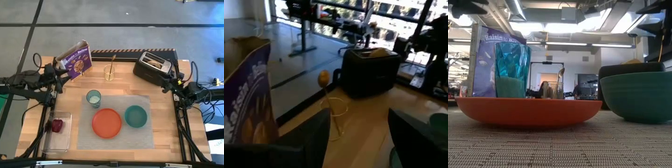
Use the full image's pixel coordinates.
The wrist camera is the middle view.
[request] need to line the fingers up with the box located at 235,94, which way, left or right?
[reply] I'm going with left.
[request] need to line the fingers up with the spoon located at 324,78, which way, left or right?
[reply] I'm going with left.
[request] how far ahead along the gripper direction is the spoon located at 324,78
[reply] 33.1 centimetres or so.
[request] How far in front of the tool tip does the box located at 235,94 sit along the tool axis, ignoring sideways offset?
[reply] Around 4.3 centimetres to go.
